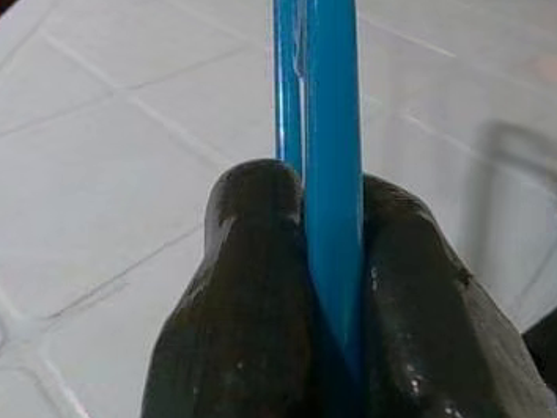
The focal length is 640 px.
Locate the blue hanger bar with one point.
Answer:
(317, 16)

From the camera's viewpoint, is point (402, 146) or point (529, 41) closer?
point (402, 146)

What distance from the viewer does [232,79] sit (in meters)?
0.366

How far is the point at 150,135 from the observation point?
0.306 meters

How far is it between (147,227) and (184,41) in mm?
197

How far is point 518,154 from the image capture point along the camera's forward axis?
0.325m

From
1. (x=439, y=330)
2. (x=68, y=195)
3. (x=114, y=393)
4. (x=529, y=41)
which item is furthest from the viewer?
(x=529, y=41)

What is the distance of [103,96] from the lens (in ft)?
1.098

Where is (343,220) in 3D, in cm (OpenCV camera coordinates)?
(0.7, 0.1, 7.0)

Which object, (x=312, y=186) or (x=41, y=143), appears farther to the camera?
(x=41, y=143)

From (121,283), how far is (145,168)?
74mm

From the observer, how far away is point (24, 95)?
1.078 ft

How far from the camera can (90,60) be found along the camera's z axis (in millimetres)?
369

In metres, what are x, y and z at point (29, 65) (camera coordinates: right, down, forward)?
(-0.141, -0.082, 0.358)

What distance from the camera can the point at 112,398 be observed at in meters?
0.185

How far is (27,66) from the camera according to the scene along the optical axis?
0.355 meters

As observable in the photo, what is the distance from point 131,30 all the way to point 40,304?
0.253 meters
